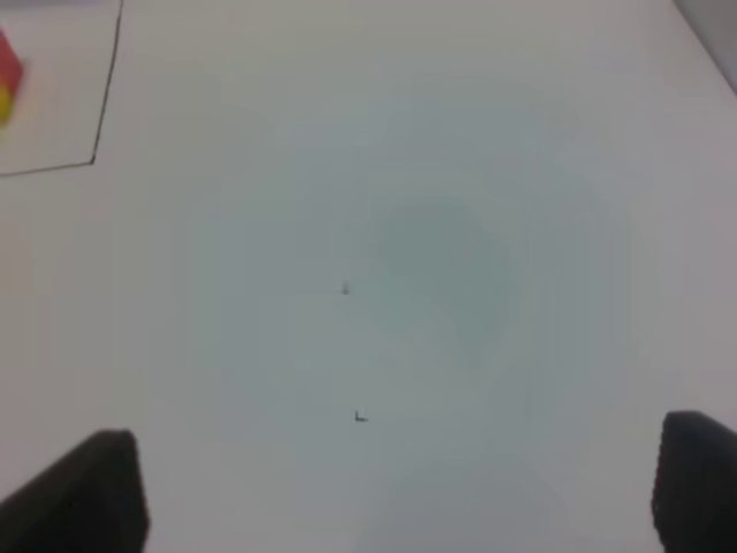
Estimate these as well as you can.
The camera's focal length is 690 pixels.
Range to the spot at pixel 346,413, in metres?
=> 0.386
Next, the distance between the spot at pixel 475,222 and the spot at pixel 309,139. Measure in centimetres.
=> 15.3
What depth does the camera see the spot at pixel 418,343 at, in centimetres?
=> 40.9
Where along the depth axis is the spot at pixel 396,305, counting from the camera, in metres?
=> 0.428
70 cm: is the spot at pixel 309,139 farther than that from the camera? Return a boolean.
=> False
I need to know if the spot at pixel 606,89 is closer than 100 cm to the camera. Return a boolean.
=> True
